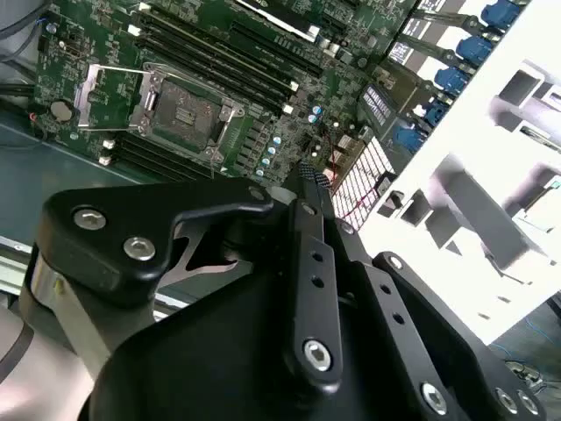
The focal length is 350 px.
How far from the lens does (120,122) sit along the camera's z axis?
353mm

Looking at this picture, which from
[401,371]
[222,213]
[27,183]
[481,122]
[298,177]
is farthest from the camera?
[481,122]

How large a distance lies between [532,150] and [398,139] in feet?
0.768

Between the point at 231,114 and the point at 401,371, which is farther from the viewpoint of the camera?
the point at 231,114

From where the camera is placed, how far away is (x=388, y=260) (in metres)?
0.116

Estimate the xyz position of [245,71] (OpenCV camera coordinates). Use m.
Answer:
(-0.031, -0.127, 0.321)

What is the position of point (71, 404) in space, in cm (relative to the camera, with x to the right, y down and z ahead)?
(-23.1, 21.8, 38.2)

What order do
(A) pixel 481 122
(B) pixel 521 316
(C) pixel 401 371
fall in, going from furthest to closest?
(B) pixel 521 316 > (A) pixel 481 122 > (C) pixel 401 371

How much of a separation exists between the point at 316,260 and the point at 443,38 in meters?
0.304

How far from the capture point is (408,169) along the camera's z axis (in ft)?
0.676

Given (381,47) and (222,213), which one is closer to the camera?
(222,213)

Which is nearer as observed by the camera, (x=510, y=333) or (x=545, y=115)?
(x=545, y=115)

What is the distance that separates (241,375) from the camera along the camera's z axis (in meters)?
0.061

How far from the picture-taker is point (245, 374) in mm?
61

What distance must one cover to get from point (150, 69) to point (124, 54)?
26 mm

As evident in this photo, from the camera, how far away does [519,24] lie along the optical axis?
16.5 cm

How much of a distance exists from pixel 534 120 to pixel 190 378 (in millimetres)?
417

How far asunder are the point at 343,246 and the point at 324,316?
41 mm

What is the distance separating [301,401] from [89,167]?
37.4 centimetres

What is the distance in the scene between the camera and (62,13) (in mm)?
303

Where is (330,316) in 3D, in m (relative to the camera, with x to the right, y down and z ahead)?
(0.011, 0.023, 0.074)

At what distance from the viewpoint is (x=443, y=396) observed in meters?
0.066

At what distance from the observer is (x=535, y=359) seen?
1.816m
